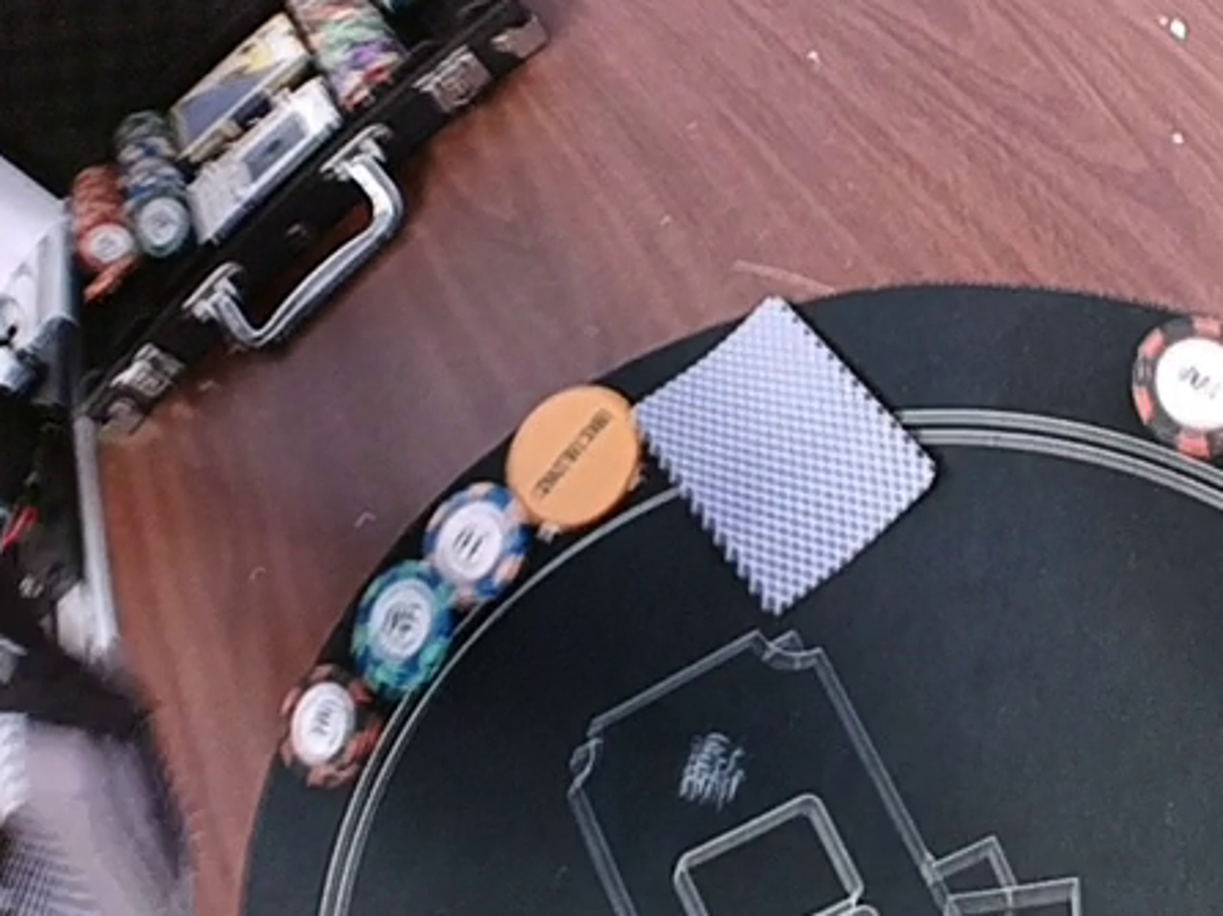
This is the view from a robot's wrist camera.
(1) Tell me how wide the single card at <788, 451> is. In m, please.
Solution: That'd be about 0.066 m.
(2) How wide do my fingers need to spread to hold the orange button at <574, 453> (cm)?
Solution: It measures about 4.9 cm.
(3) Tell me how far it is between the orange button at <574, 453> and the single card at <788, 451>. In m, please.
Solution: Roughly 0.073 m.
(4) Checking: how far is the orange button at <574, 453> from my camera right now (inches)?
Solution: 12.1 in.
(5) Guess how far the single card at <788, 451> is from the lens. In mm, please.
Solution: 283 mm.
